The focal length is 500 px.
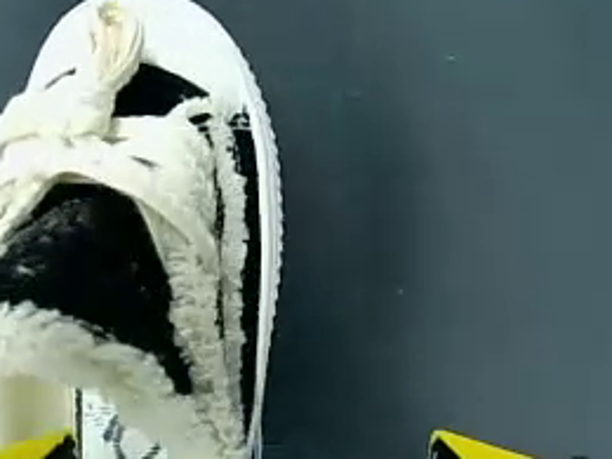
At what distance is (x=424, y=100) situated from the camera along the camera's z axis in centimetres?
22.2

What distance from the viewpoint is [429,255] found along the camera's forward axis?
209 mm

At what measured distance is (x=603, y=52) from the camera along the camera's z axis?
0.827ft

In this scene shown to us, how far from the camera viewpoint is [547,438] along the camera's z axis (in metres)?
0.206

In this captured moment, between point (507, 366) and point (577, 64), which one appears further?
point (577, 64)

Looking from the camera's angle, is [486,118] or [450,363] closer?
[450,363]

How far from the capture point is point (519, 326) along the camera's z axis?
0.211 meters

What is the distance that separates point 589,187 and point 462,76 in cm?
8.9

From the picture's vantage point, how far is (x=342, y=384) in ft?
0.636

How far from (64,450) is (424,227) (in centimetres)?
16.7

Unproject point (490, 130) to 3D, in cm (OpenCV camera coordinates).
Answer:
(9.0, -4.8, 22.6)

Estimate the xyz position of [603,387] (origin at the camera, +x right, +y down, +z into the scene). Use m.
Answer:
(0.158, 0.079, 0.215)

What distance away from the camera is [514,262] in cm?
21.6

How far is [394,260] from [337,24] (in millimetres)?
113

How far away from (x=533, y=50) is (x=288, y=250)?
176 mm

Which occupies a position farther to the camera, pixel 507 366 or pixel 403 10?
pixel 403 10

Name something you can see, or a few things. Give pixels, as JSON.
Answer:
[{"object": "shoe", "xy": [109, 309]}]

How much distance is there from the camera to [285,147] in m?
0.207
